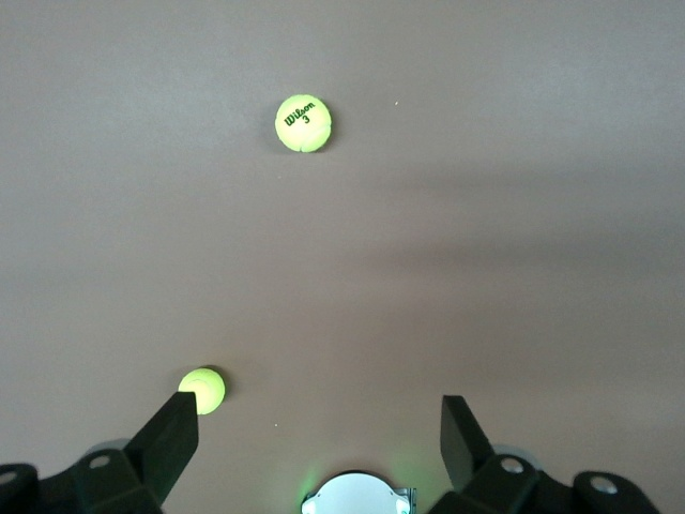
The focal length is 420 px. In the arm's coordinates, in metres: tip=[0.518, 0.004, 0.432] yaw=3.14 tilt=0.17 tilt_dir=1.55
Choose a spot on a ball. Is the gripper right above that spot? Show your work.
Ball: pixel (303, 117)
Going straight down, the gripper lands at: (339, 227)
Offset right in the image ≈ -0.037 m
Offset up in the image ≈ 0.144 m
Image right, in the arm's axes = (cos(yaw), sin(yaw)) = (cos(3.14), sin(3.14)) = (-1.000, 0.002)
Image up, in the arm's axes = (-sin(yaw), cos(yaw)) = (-0.002, -1.000)
Move = offset right × image right + offset up × image up = -0.037 × (-1.000, 0.002) + 0.144 × (-0.002, -1.000) = (0.037, -0.144) m
Goal = tip + move = (0.518, 0.004) + (0.037, -0.144) = (0.555, -0.140) m
Length of the move = √(0.037² + (-0.144)²) = 0.149 m
Lined up (within 0.02 m)? 0.149 ≥ 0.02, so no
